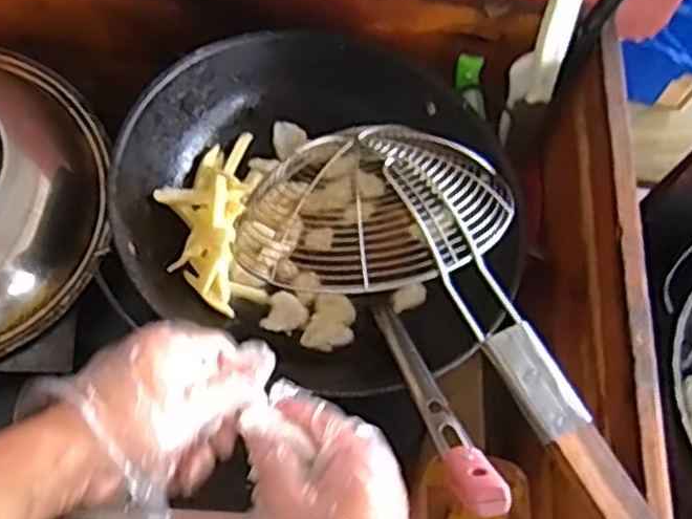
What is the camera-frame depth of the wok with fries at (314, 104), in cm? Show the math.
Opposite edges: (108, 181), (509, 181)
Physical size parallel to the image plane ≈ 33.7 cm
Size in pixels = 509 − 108 = 401 px
Focal length ≈ 800 px
Distance from the camera = focal length × physical size ÷ size in pixels = 800 × 33.7 ÷ 401 = 67.2 cm
